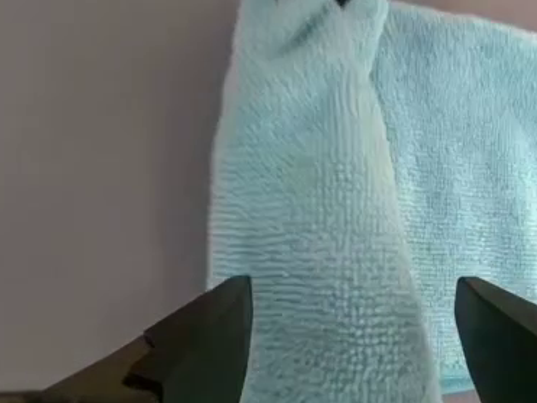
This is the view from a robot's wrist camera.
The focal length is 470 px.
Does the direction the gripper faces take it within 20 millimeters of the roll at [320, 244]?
yes
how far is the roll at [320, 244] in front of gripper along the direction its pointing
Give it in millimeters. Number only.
19
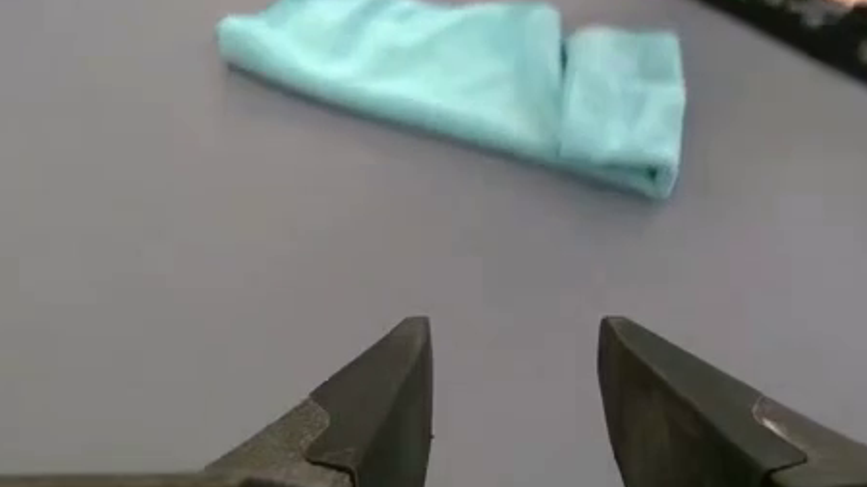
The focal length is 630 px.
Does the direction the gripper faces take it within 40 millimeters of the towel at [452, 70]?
yes
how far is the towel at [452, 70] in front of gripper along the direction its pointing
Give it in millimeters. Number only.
343
